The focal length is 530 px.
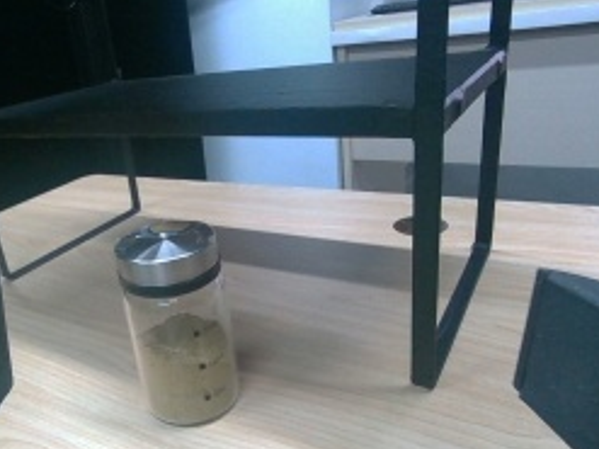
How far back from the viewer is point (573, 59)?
150.7 centimetres

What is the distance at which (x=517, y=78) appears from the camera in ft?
5.159

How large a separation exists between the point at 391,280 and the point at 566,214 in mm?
259

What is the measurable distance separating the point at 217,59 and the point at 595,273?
1614mm

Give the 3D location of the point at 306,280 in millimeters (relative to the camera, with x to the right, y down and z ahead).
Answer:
(5, 60, 573)

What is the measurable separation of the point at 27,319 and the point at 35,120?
8.35 inches

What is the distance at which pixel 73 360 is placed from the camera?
0.456m

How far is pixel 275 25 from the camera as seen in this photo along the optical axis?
177.1 cm

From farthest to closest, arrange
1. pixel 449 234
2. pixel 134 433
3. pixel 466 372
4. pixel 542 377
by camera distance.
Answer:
pixel 449 234 → pixel 466 372 → pixel 134 433 → pixel 542 377

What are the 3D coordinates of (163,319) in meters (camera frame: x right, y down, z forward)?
(-0.093, 0.065, 0.347)

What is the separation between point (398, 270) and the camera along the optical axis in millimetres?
578

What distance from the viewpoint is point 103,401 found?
15.74 inches

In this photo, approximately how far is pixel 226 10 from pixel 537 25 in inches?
37.10

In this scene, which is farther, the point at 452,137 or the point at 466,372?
the point at 452,137

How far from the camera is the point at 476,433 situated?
0.360 m

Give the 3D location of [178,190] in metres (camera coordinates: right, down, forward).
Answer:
(-0.218, -0.060, 0.922)

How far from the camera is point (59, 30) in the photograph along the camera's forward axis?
1.592 meters

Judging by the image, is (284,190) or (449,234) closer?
(449,234)

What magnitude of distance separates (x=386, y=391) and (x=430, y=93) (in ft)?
0.708

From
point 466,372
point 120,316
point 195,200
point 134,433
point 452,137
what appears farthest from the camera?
point 452,137

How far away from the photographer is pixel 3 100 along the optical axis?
1436 mm

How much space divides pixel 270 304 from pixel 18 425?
256 millimetres
